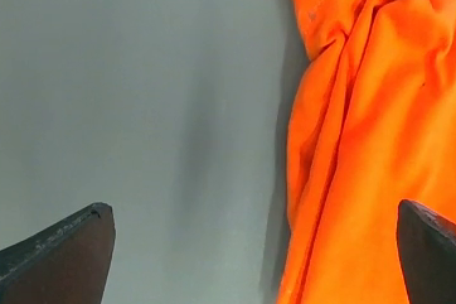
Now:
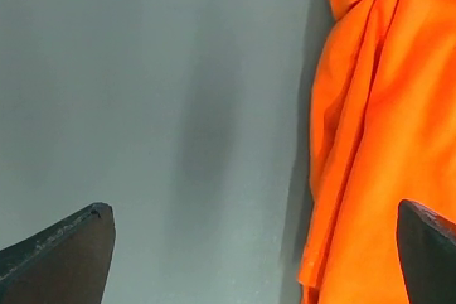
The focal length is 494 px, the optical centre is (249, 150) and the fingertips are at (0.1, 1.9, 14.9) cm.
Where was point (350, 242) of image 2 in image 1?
[327, 270]
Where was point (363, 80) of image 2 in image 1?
[336, 116]
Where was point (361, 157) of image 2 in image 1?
[335, 188]
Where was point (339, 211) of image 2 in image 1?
[315, 240]
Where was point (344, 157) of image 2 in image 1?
[319, 188]
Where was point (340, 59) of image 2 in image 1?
[314, 98]
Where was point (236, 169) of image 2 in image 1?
[217, 201]
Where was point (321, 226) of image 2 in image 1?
[298, 254]
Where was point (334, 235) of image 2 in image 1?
[310, 263]
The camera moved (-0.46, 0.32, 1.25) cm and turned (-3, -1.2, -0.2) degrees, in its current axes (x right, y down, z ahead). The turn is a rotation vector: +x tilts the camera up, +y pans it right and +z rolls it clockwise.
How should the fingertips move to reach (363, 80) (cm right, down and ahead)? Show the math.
Match in image 1: (336, 116)
Lens distortion: small
Without the rotation = (336, 116) rotated by (3, 1.2, 0.2) degrees = (347, 90)
Shift in x = 347 − 363 = -16 px
Pixels from centre = 347 − 249 = 98 px
Depth = (focal length × move right − pixels from centre × move ahead) / shift = (494 × (-0.46) − 98 × 1.25) / (-16) = (-227.24 − 122.5) / (-16) = -349.74 / (-16) = 21.9 cm
Right of the camera = (x − centre x) × depth / focal length = (363 − 249) × 21.9 / 494 = 5.1 cm
Down from the camera = (y − centre y) × depth / focal length = (80 − 150) × 21.9 / 494 = -3.1 cm
Offset = (right, down, depth) − fingertips = (5.1, -3.1, 21.9) − (0.1, 1.9, 14.9) = (5.0, -5.0, 7.0) cm
Between the fingers? no
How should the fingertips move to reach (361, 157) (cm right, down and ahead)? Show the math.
Match in image 1: (335, 188)
Lens distortion: small
Without the rotation = (335, 188) rotated by (3, 1.2, 0.2) degrees = (345, 162)
Shift in x = 345 − 361 = -16 px
Pixels from centre = 345 − 249 = 96 px
Depth = (focal length × move right − pixels from centre × move ahead) / shift = (494 × (-0.46) − 96 × 1.25) / (-16) = (-227.24 − 120) / (-16) = -347.24 / (-16) = 21.7 cm
Right of the camera = (x − centre x) × depth / focal length = (361 − 249) × 21.7 / 494 = 4.9 cm
Down from the camera = (y − centre y) × depth / focal length = (157 − 150) × 21.7 / 494 = 0.3 cm
Offset = (right, down, depth) − fingertips = (4.9, 0.3, 21.7) − (0.1, 1.9, 14.9) = (4.8, -1.6, 6.8) cm
Between the fingers? no
